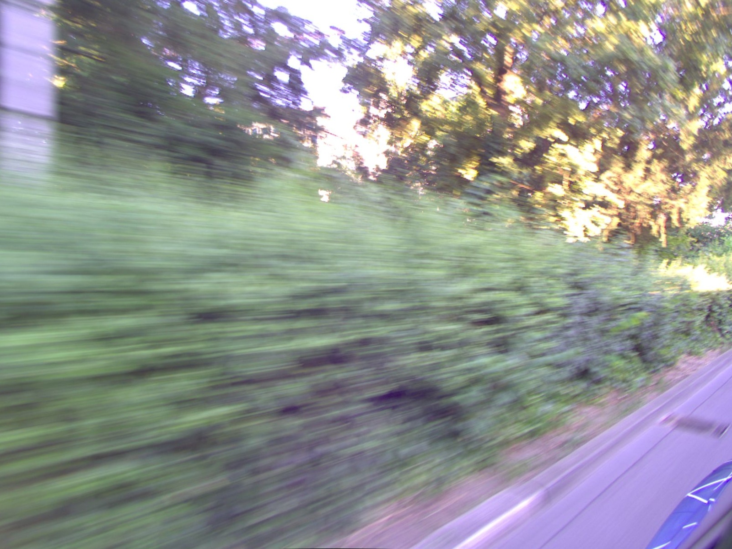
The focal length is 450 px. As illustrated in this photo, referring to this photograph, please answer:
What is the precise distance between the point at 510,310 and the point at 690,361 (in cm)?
502

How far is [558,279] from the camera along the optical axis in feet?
14.0

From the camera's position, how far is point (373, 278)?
2651 mm

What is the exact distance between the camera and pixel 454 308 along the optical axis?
10.6 feet

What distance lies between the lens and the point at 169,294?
186 centimetres

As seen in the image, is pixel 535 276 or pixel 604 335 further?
pixel 604 335

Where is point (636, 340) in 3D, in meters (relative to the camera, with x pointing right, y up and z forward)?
(3.67, -0.86, 6.46)

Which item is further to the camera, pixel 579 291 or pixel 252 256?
pixel 579 291

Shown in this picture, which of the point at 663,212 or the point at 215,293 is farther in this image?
the point at 663,212

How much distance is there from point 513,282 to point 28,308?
11.2ft

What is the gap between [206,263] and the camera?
201 centimetres

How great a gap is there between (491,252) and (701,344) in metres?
6.02

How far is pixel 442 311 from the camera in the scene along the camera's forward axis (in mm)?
3383

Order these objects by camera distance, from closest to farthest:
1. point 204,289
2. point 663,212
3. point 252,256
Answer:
1. point 204,289
2. point 252,256
3. point 663,212

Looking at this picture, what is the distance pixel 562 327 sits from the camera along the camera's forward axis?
176 inches

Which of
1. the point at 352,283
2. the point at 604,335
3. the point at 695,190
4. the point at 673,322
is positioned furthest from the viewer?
the point at 695,190

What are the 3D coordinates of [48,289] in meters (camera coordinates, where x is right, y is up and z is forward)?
(-1.19, -0.06, 1.63)

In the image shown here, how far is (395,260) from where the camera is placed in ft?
9.65

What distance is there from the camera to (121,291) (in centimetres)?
164

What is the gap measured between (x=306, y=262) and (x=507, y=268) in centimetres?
218

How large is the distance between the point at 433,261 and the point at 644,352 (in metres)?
4.89

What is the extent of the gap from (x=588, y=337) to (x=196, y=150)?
14.9 feet

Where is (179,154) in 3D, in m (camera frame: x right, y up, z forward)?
(-1.76, 1.09, 4.18)
